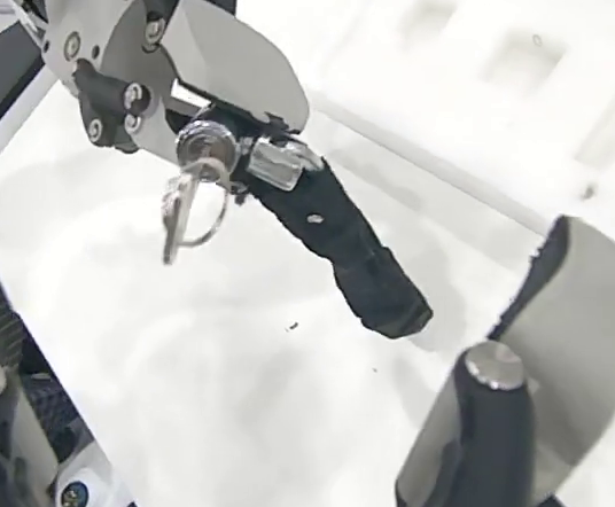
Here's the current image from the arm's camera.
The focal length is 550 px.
Query: Can you estimate how far the spot at pixel (69, 109) is from the spot at pixel (295, 410)? Use m. Digits only.
Result: 0.472
Query: How far off is the spot at pixel (200, 484) from the spot at pixel (398, 165)? Use m. Digits only.
Result: 0.322
Query: Can you tell if the spot at pixel (69, 109) is closer to the camera than the spot at pixel (200, 484)? Yes or no?
Result: No
Query: What's the depth of the spot at pixel (185, 69) in this frame? Use m. Digits only.
Result: 0.162
